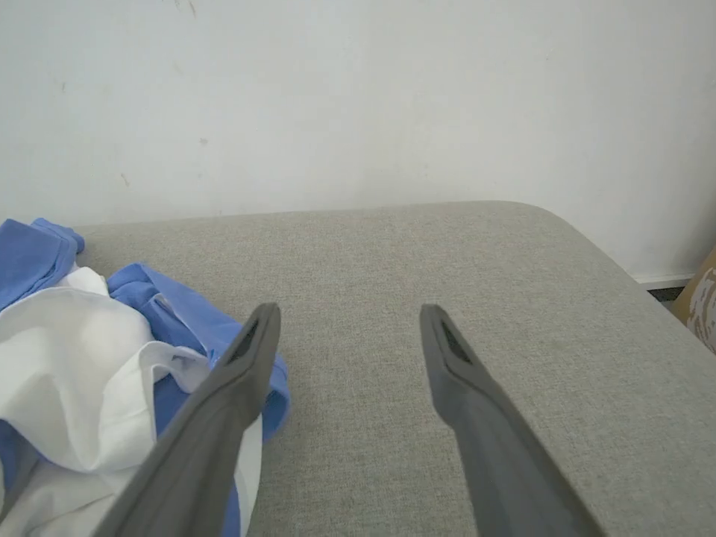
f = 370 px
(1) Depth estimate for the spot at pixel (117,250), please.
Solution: Approx. 348 millimetres
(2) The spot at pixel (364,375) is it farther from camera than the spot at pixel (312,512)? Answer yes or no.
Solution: Yes
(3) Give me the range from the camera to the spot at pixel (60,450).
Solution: Approx. 143 millimetres
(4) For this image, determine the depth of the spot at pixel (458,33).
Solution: Approx. 445 millimetres
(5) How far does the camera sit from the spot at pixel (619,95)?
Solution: Approx. 516 millimetres
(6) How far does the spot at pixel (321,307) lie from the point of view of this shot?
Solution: Approx. 280 millimetres
